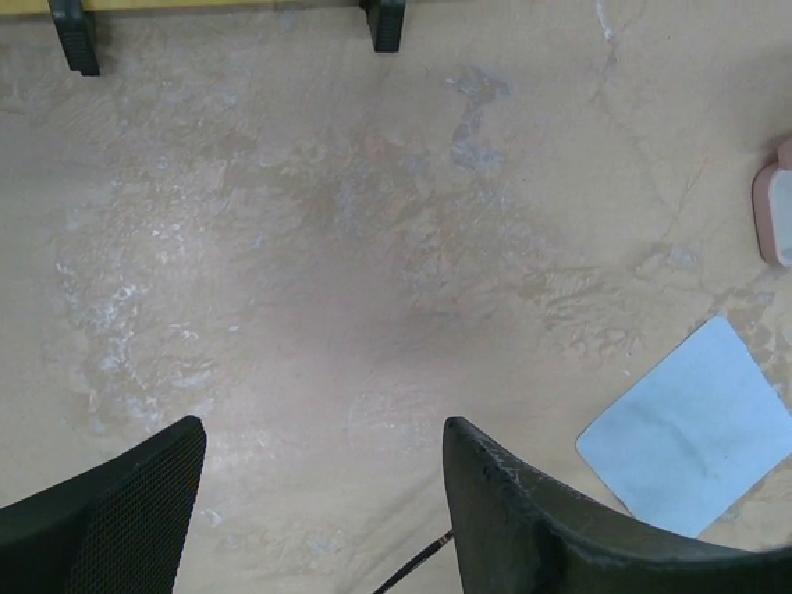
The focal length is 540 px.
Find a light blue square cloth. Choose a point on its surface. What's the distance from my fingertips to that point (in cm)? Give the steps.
Where the fingertips would meet: at (323, 429), depth ~ 14.8 cm
Light blue square cloth: at (700, 430), depth ~ 38.9 cm
Forward = object depth - fingertip depth = 38.9 - 14.8 = 24.1 cm
Right of the fingertips ~ 26.0 cm
Down from the fingertips ~ 4.2 cm
Total distance = sqrt(forward**2 + right**2 + down**2) = sqrt(24.1**2 + 26.0**2 + 4.2**2) = 35.7 cm
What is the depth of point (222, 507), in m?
0.345
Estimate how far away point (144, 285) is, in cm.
30.5
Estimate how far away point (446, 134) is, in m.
0.311
